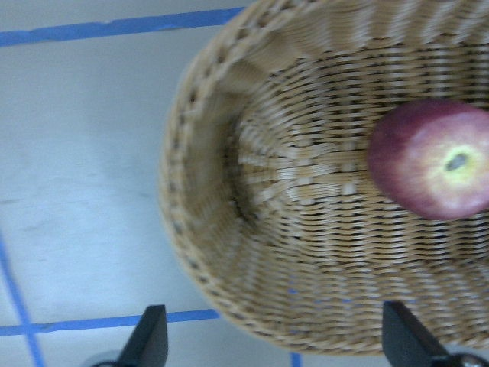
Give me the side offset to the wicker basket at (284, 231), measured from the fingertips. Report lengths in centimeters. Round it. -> 2 centimeters right
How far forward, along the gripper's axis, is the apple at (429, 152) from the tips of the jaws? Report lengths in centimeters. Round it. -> 5 centimeters
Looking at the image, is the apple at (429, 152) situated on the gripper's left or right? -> right
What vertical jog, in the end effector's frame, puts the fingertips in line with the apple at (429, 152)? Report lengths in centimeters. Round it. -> 7 centimeters up
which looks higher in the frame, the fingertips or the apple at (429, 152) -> the apple at (429, 152)
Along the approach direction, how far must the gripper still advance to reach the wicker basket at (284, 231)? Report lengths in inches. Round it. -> 5 inches
